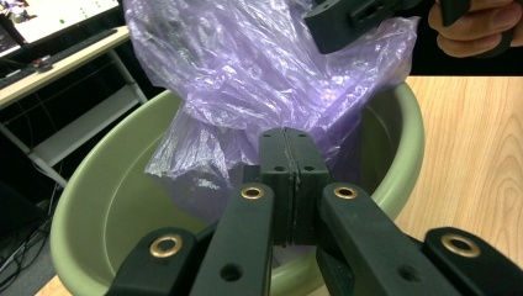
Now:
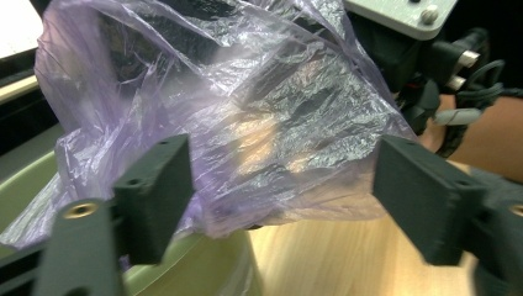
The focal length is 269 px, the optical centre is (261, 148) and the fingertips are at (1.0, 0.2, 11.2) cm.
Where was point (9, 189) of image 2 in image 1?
[122, 133]
